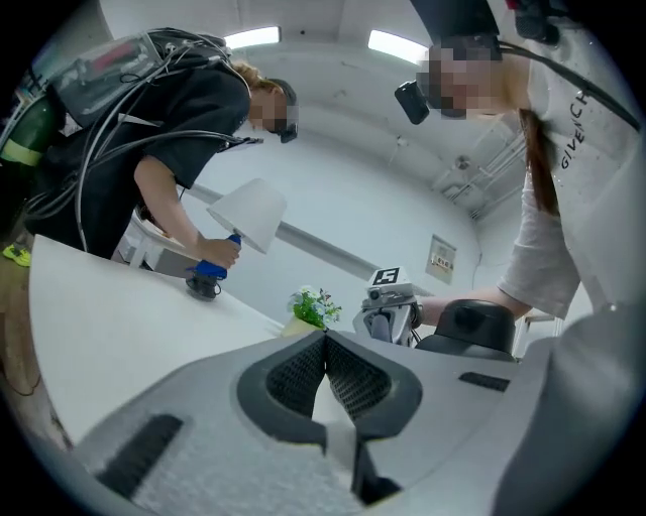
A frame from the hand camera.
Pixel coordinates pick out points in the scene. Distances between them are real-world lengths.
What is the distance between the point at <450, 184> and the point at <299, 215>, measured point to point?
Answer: 234 centimetres
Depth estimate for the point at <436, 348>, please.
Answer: 12 centimetres
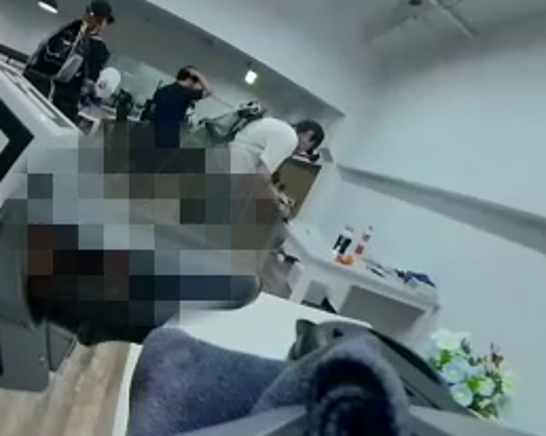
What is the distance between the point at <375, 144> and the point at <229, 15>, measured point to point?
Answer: 249 centimetres
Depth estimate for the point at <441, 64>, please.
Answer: 285 centimetres
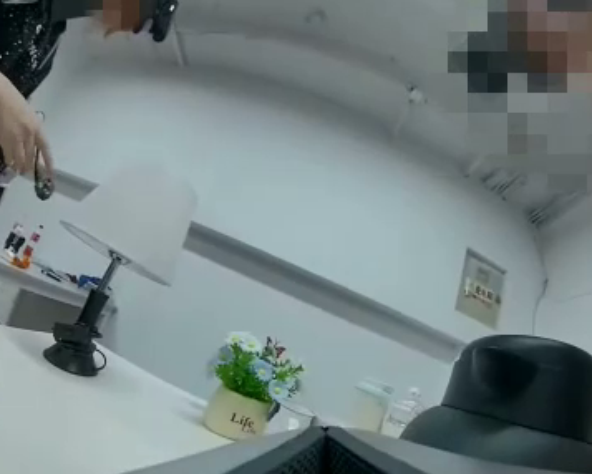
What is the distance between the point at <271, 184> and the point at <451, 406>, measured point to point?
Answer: 191 centimetres
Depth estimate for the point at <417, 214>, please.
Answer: 192 centimetres
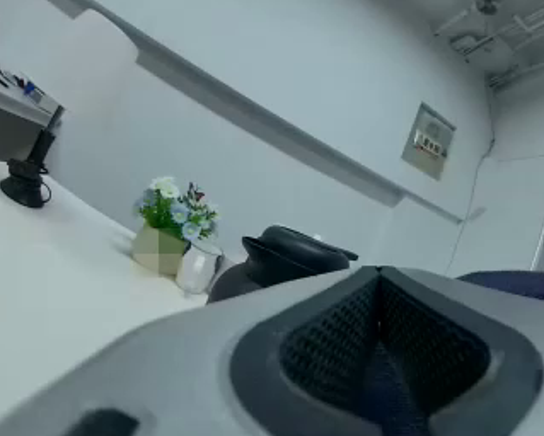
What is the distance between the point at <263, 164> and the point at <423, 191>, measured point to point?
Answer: 130 centimetres
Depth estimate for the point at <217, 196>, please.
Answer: 178 centimetres
